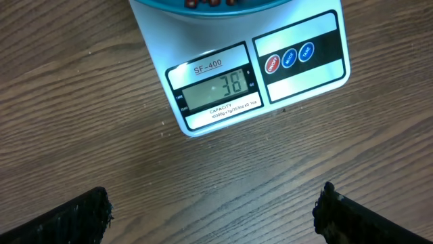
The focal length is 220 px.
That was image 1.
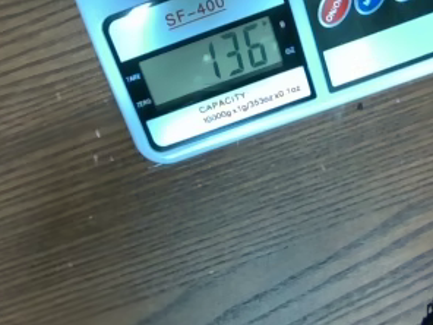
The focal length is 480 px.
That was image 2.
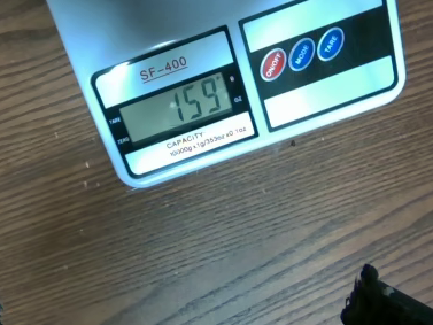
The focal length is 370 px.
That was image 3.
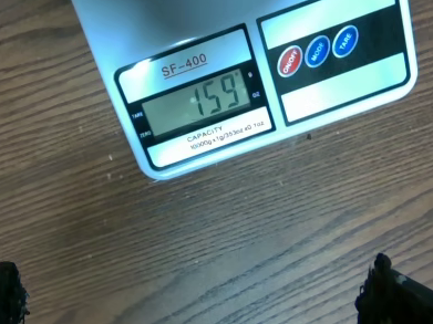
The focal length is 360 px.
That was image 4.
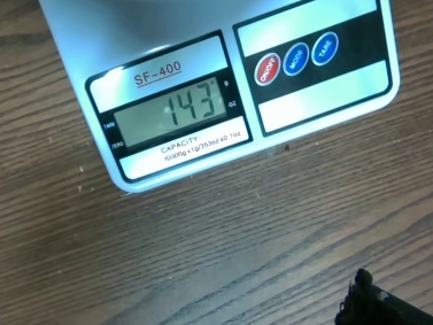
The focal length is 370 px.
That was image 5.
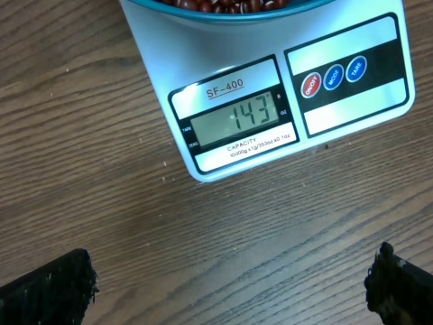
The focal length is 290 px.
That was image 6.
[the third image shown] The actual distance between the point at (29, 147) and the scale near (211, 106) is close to 100 millimetres.
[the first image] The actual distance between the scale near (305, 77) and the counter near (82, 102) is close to 198 millimetres.
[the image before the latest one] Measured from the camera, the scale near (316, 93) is 190 millimetres away.
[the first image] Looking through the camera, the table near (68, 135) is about 204 millimetres away.
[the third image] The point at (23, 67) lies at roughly 184 millimetres from the camera.
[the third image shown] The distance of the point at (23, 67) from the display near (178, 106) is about 85 millimetres.
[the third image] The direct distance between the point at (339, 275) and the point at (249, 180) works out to 80 millimetres.
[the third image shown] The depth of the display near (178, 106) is 180 millimetres.
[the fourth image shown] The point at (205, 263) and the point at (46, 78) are 139 millimetres apart.
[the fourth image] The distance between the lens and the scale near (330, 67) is 182 millimetres.
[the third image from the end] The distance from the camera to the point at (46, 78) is 190 millimetres.
